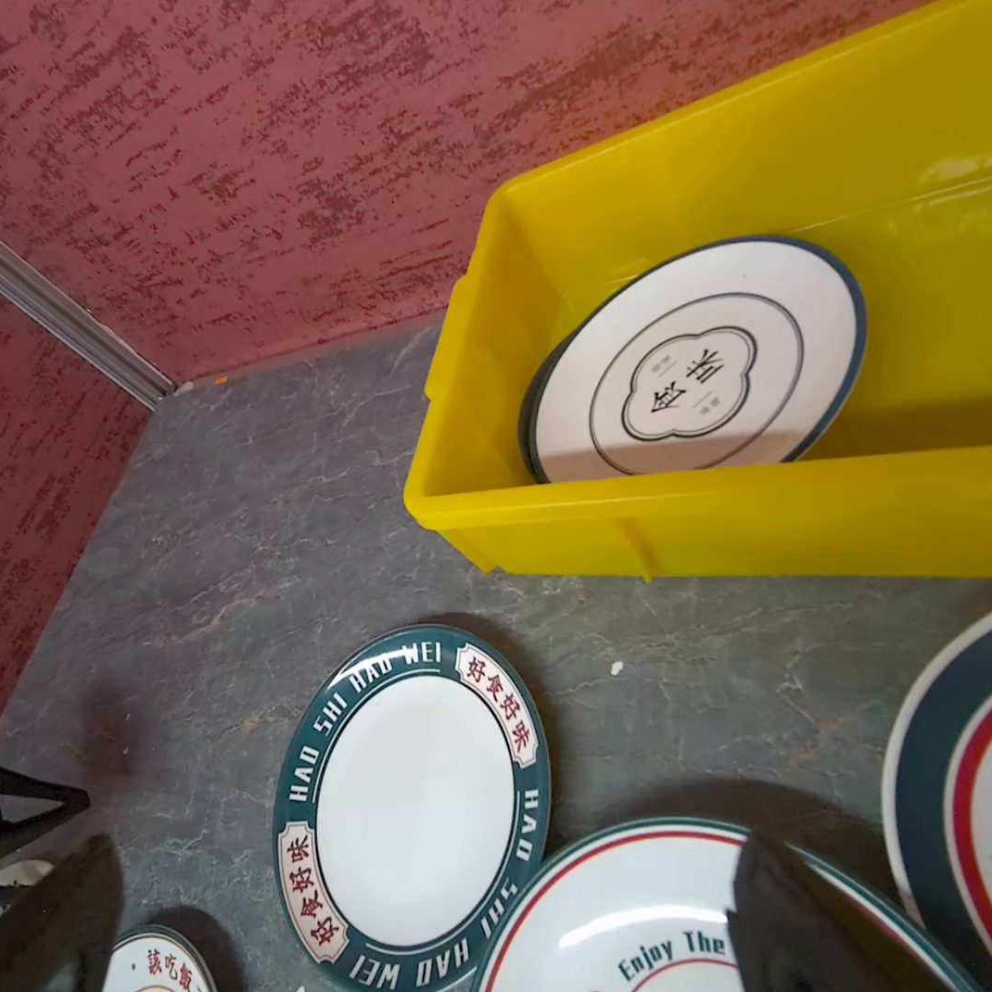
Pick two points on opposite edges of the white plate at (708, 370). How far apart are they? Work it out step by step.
Actual span ≈ 18.0 cm
Opposite edges: (542, 370), (864, 341)
Span in the image = √((864 − 542)² + (370 − 341)²) = 323 px
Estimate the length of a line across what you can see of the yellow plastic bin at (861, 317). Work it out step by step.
Actual span ≈ 24.4 cm
Opposite edges: (861, 33), (861, 573)
Span in the image = 573 − 33 = 540 px
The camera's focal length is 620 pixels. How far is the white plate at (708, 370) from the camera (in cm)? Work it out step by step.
Distance = focal length × actual span ÷ span in the image = 620 × 18.0 ÷ 323 = 34.6 cm
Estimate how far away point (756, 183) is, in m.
0.37
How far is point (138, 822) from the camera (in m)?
0.48
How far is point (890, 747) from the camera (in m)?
0.24
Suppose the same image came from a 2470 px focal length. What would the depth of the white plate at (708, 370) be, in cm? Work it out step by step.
Distance = focal length × actual span ÷ span in the image = 2470 × 18.0 ÷ 323 = 137.6 cm
